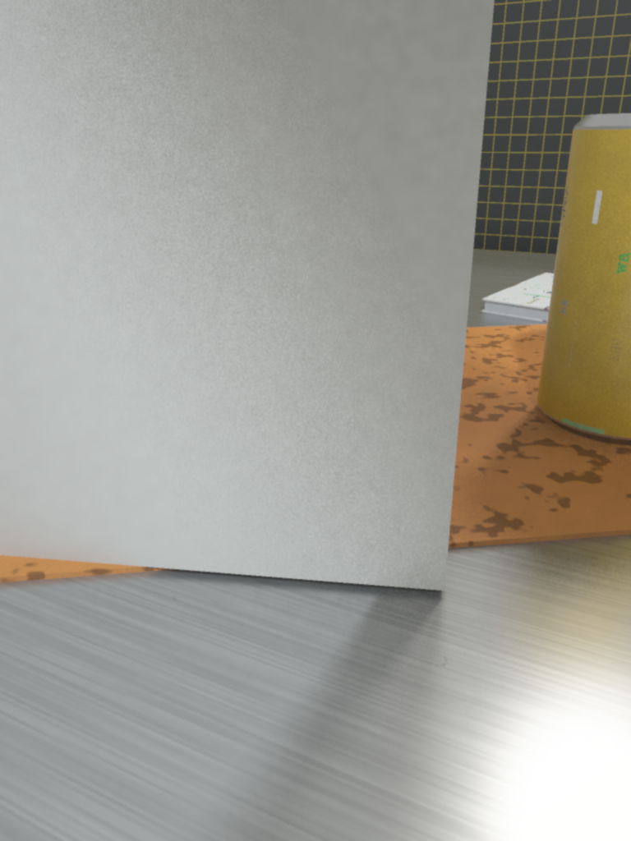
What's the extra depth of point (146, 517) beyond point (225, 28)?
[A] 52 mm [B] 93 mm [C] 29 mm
A
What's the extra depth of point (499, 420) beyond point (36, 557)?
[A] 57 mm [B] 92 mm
B
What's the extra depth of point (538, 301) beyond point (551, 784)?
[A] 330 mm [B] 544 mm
A
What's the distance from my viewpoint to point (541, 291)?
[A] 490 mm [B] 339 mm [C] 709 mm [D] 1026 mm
A
